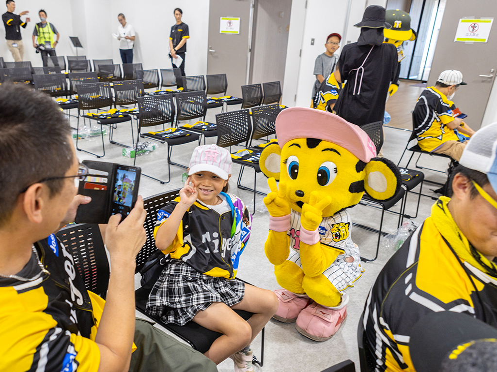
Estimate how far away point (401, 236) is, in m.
3.230
